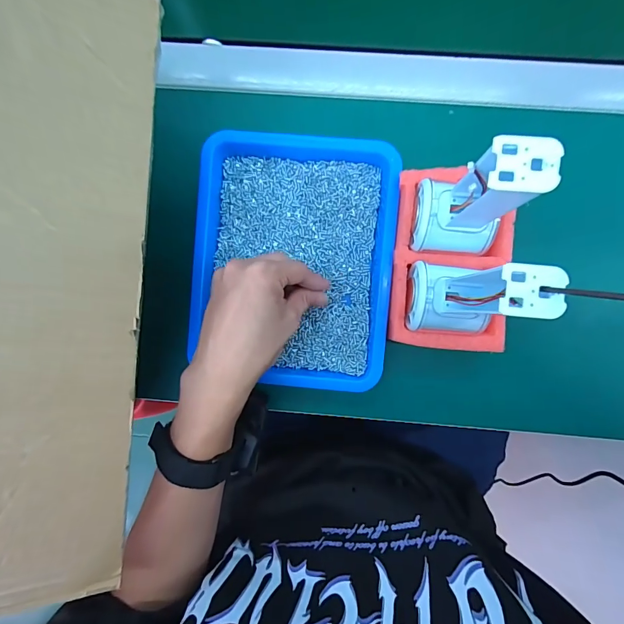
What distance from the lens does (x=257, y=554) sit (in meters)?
0.31

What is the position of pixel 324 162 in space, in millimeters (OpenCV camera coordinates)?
(11, -135, 333)

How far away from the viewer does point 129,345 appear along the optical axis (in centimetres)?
22.7

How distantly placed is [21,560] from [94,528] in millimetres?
38

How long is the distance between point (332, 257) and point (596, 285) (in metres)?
0.38

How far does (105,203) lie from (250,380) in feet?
0.47

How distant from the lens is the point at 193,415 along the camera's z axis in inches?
10.14

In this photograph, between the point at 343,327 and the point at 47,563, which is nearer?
the point at 47,563

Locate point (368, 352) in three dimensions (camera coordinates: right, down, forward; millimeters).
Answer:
(51, 36, 331)

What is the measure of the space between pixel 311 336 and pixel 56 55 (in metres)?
0.25

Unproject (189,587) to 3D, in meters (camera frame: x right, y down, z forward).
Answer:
(-0.093, 0.208, 0.278)

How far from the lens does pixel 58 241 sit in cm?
20.5

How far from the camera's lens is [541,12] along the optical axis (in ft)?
2.53

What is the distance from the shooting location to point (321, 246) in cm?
34.0

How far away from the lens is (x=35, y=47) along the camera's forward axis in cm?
20.0

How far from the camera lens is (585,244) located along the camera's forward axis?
484mm

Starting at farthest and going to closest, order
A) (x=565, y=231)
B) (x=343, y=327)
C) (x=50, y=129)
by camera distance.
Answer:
(x=565, y=231)
(x=343, y=327)
(x=50, y=129)

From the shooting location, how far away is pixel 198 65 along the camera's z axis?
1.117 ft

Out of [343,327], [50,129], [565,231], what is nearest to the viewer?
[50,129]

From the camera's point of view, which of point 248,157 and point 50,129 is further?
point 248,157

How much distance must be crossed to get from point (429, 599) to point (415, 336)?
0.18m

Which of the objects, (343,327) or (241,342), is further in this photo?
(343,327)

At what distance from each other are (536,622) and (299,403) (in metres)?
0.22
